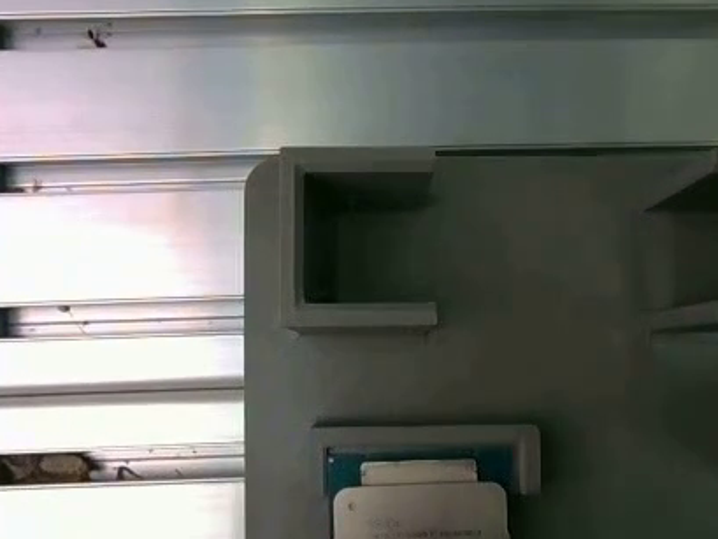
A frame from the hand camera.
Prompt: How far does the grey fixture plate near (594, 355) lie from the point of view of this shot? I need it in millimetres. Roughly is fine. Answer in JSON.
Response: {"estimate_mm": 182}

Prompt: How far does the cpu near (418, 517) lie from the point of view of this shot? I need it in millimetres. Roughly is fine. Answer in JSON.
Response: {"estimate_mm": 164}

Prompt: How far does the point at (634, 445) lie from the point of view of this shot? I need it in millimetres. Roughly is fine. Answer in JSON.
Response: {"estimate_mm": 179}

